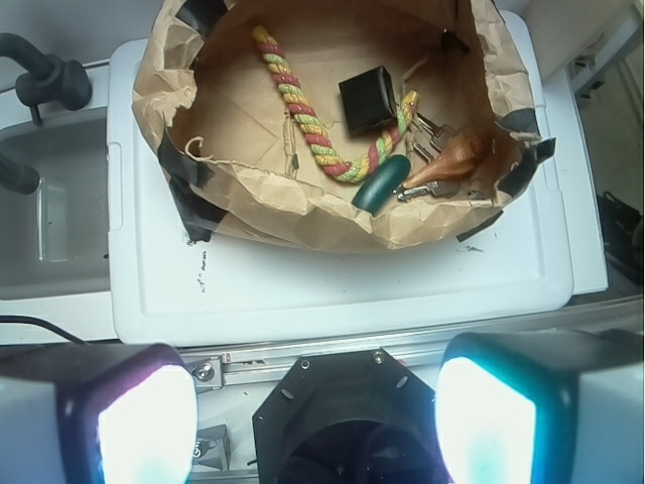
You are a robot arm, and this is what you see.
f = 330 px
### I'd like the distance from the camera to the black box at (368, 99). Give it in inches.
About 10.9 inches.

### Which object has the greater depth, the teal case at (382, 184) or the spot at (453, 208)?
The teal case at (382, 184).

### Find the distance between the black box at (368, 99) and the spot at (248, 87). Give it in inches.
About 4.3 inches.

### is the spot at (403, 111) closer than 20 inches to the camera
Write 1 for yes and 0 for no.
1

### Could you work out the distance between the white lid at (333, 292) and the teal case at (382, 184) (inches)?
About 4.0 inches.

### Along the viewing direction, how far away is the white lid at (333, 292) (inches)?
About 11.3 inches.

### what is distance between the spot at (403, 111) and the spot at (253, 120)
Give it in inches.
About 5.2 inches.

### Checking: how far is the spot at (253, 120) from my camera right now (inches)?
About 11.6 inches.

